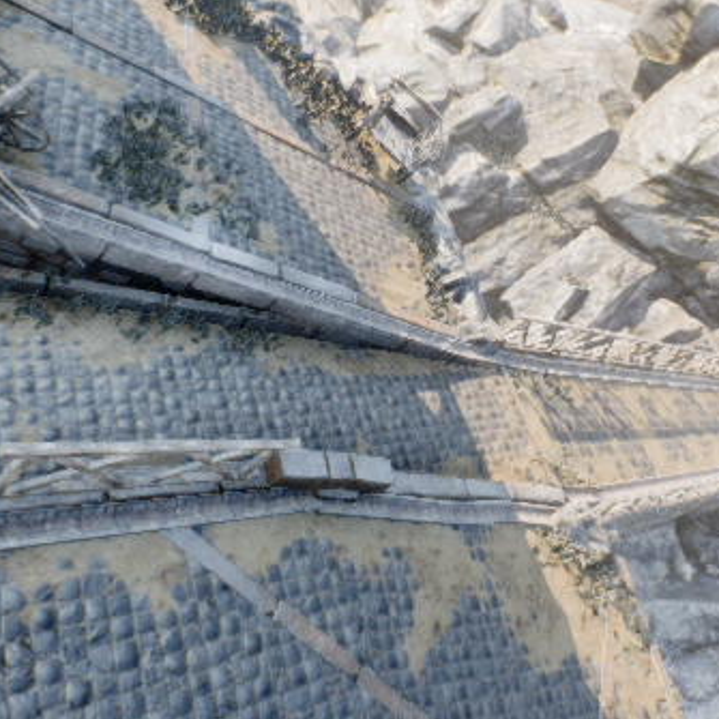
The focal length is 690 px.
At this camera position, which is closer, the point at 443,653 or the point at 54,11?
the point at 443,653

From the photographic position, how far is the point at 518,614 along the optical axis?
11844 millimetres

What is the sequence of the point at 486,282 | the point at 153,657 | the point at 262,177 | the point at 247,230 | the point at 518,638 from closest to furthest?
1. the point at 153,657
2. the point at 518,638
3. the point at 247,230
4. the point at 262,177
5. the point at 486,282

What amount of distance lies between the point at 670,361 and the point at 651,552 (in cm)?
941

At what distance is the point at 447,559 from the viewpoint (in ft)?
37.5

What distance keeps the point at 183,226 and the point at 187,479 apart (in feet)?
14.7

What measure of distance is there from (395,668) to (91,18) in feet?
39.6

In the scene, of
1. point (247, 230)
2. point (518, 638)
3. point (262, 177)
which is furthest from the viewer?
point (262, 177)

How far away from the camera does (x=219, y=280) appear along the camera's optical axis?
11281mm

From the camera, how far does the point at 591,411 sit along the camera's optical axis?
17444 millimetres

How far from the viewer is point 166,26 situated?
45.9ft

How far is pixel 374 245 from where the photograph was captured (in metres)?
14.9

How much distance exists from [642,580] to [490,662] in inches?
719

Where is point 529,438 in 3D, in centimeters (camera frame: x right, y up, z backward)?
(376, -170, -1492)

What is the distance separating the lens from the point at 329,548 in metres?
10.00

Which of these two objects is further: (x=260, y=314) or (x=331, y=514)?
(x=260, y=314)

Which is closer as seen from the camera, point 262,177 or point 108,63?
point 108,63

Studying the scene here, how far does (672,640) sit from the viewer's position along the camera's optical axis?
24810 mm

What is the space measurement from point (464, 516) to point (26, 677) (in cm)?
718

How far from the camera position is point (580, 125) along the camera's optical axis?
1358 inches

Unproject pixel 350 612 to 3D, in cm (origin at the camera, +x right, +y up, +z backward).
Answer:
(-7, -340, -968)

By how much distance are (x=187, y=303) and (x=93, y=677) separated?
6106 millimetres

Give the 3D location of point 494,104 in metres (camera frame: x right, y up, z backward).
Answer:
(7.06, 13.28, -34.16)
